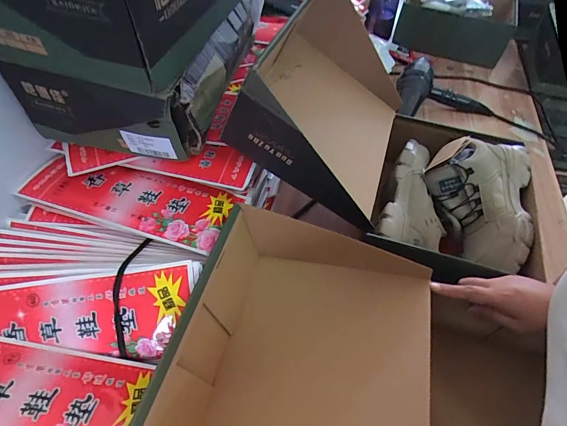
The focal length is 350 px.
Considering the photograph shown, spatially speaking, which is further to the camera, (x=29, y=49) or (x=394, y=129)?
(x=394, y=129)

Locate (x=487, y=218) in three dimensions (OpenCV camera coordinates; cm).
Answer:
(32.7, 0.9, 55.4)

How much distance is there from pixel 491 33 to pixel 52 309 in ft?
5.011

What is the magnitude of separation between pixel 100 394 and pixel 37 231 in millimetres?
234

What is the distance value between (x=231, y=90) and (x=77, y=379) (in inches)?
17.65

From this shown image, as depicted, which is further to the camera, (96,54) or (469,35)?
(469,35)

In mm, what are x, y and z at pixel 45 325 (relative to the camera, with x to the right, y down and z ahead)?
(-275, 129, 399)

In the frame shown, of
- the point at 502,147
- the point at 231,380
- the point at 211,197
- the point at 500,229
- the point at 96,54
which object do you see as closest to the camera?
the point at 96,54

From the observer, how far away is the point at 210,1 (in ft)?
1.375

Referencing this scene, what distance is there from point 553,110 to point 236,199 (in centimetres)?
101.9

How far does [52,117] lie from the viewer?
0.431m

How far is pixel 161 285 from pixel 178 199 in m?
0.127

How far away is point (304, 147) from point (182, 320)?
0.242 meters

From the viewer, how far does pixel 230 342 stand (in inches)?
17.95

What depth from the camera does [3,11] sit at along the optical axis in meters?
0.320

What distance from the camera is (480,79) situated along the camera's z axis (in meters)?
1.057

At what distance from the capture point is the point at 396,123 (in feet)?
2.275

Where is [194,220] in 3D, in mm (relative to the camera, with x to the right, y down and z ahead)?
(-117, 9, 452)

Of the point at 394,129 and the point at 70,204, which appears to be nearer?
the point at 70,204

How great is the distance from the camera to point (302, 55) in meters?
0.600

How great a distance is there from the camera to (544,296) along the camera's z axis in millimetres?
418

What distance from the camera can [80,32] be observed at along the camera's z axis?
1.029 feet

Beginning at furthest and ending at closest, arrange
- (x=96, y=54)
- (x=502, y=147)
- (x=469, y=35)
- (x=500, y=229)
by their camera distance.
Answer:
(x=469, y=35) > (x=502, y=147) > (x=500, y=229) > (x=96, y=54)
